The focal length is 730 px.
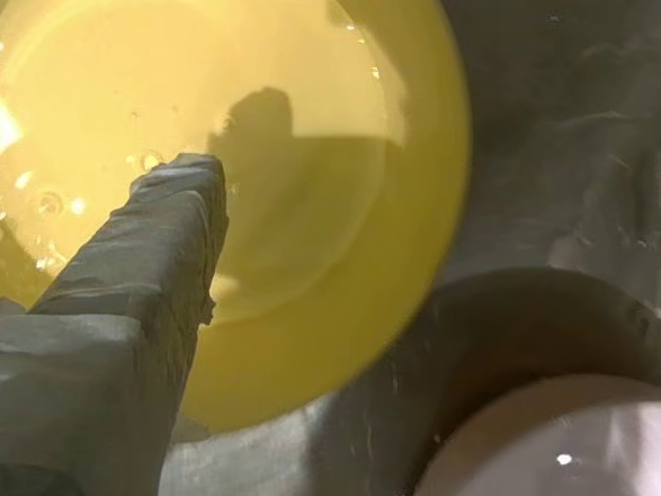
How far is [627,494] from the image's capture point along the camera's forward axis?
0.212 m

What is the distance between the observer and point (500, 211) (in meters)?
0.198

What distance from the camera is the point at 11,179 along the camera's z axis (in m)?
0.171

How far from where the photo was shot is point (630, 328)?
0.205m

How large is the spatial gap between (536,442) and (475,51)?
4.34 inches

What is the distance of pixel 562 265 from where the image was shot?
201 millimetres

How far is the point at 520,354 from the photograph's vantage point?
0.206 meters

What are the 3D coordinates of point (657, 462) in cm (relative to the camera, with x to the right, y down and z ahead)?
(9.9, 6.5, 21.0)

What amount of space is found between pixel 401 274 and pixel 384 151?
34 mm

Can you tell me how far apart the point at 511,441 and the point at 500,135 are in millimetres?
86

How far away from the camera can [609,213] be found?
0.652ft

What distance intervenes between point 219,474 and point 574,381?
0.346 ft

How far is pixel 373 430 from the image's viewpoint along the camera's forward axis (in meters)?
0.209

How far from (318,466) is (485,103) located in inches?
4.45

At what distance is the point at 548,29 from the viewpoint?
0.188m

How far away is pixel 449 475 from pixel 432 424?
0.049 feet

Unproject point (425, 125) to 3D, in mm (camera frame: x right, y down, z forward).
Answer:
(22, -28, 165)

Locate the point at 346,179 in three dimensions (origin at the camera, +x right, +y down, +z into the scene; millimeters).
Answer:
(4, -17, 181)
